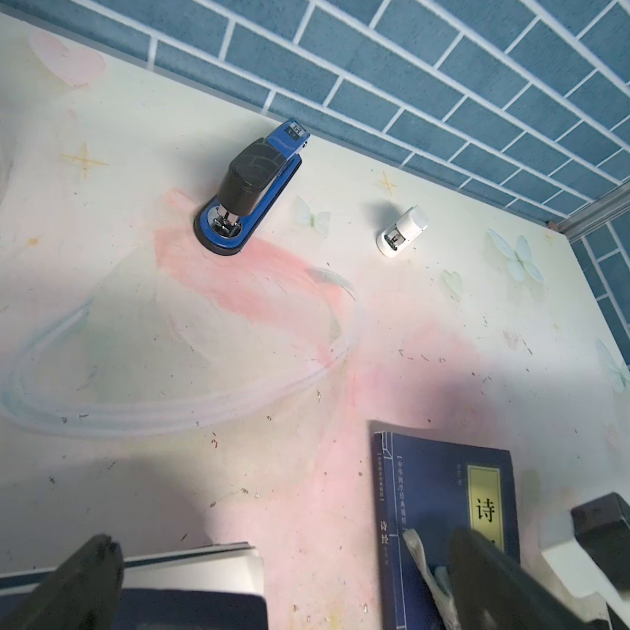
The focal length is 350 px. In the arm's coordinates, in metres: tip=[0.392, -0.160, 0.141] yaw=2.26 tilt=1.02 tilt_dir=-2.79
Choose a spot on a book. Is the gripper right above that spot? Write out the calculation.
Book: at (443, 484)
Where the gripper would land: (177, 531)
Gap right in the image: about 0.194 m
Gap up in the image: about 0.028 m
Image right, in the arm's axes = (cos(yaw), sin(yaw)) = (cos(2.26), sin(2.26)) = (-0.636, 0.772)
Image up, in the arm's axes = (-sin(yaw), cos(yaw)) = (-0.772, -0.636)
Move = gap right * image right + gap up * image up = 0.194 * (-0.636, 0.772) + 0.028 * (-0.772, -0.636) = (-0.145, 0.132) m
Goal = tip + move = (0.392, -0.160) + (-0.145, 0.132) = (0.247, -0.028) m
Distance to move = sqrt((-0.145)^2 + 0.132^2) = 0.196 m
Lined up (within 0.02 m)? 0.196 >= 0.02, so no
